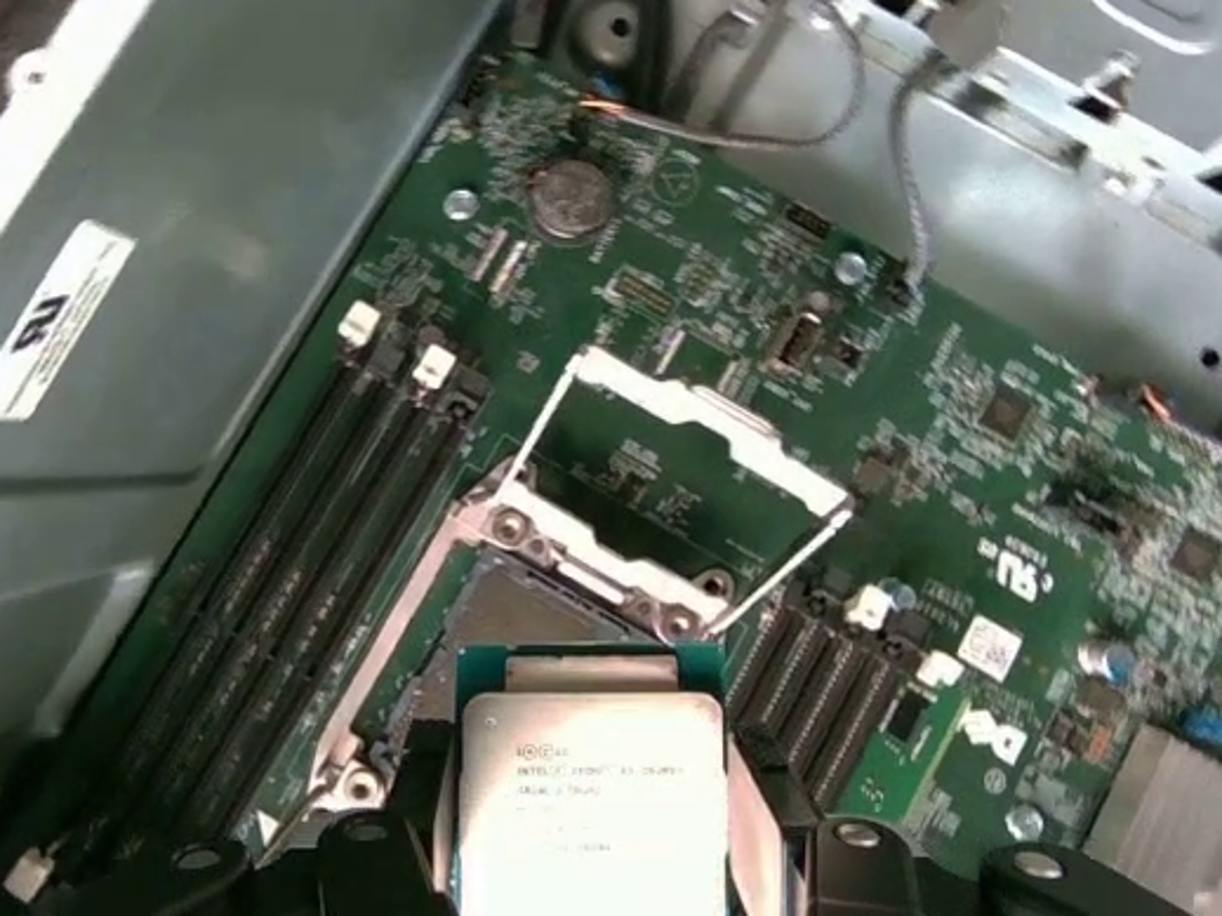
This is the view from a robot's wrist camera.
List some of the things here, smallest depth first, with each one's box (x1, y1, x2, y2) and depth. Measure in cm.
- black RAM slot: [777, 636, 864, 784]; 22.2 cm
- metal CPU socket bracket: [459, 346, 855, 640]; 22.2 cm
- black RAM slot: [805, 655, 902, 810]; 22.2 cm
- black RAM slot: [730, 608, 801, 723]; 22.3 cm
- black RAM slot: [749, 615, 834, 735]; 22.3 cm
- black RAM slot: [184, 414, 466, 836]; 22.6 cm
- black RAM slot: [141, 389, 424, 817]; 22.7 cm

